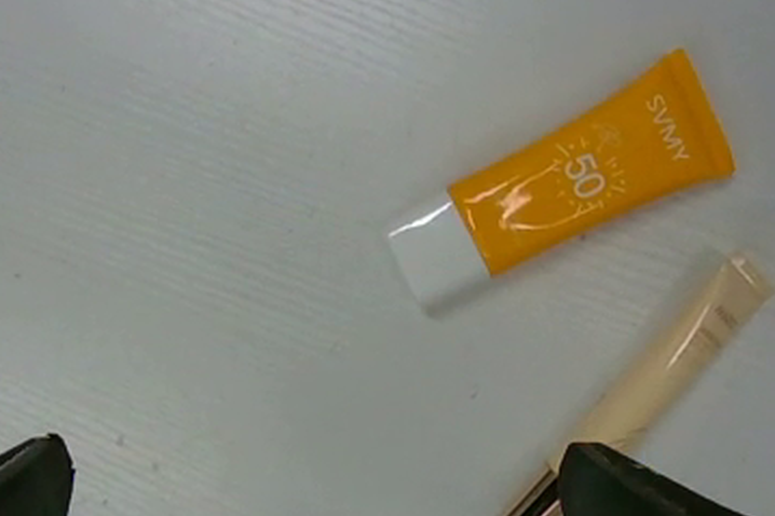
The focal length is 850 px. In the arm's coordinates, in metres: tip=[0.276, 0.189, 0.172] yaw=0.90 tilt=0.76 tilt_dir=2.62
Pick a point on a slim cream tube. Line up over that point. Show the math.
Slim cream tube: at (737, 290)
Going straight down, the gripper lands at: (381, 346)
Error right in the picture ≈ 0.120 m
Error up in the picture ≈ 0.021 m
Picture right, in the arm's axes = (cos(yaw), sin(yaw)) = (cos(0.90), sin(0.90)) = (0.622, 0.783)
Picture up, in the arm's axes = (-sin(yaw), cos(yaw)) = (-0.783, 0.622)
Move = error right × picture right + error up × picture up = 0.120 × (0.622, 0.783) + 0.021 × (-0.783, 0.622) = (0.058, 0.107) m
New position = tip + move = (0.276, 0.189) + (0.058, 0.107) = (0.334, 0.296) m
Distance to move = √(0.058² + 0.107²) = 0.122 m
Lined up before moving (within 0.02 m)? 0.122 ≥ 0.02, so no
